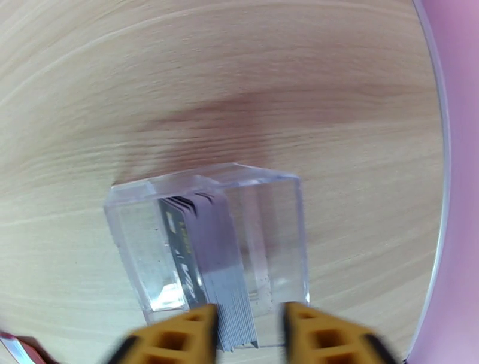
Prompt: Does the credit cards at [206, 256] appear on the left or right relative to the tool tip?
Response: left

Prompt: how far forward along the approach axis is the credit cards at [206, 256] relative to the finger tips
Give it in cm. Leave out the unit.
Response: 2.4

